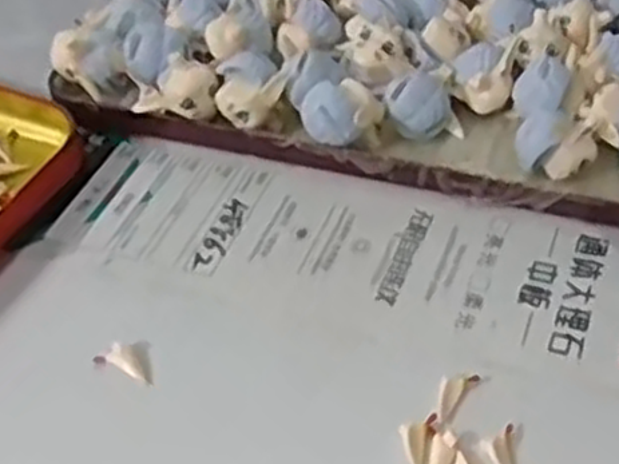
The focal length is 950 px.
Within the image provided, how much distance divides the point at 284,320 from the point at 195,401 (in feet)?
0.12

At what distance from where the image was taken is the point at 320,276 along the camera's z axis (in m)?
0.31

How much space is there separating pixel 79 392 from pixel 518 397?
0.13 meters

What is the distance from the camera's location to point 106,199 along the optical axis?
1.147 ft

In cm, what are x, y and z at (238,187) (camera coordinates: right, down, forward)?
(-2.4, -1.6, 34.7)

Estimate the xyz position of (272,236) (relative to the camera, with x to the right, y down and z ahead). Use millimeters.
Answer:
(-12, 1, 329)

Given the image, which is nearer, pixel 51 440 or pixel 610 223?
pixel 51 440

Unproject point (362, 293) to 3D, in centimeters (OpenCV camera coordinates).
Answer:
(1.7, 2.0, 30.6)

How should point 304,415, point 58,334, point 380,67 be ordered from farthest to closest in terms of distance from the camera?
point 380,67 > point 58,334 > point 304,415

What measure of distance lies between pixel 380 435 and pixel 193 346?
0.07m

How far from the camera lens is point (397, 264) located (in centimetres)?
31.4

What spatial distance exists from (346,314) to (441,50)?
119mm

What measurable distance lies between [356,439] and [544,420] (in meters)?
0.05

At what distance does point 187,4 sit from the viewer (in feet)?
1.29

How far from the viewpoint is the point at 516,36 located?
34.9 centimetres

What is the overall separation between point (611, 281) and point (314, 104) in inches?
4.57

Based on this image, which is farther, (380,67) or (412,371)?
(380,67)

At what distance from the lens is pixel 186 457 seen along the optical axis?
0.891ft

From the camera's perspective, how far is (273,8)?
0.39 meters

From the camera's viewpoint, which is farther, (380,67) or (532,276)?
(380,67)

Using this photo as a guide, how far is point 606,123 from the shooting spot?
323mm

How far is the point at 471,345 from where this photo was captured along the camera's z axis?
11.24 inches

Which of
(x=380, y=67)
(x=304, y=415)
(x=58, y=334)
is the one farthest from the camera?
(x=380, y=67)
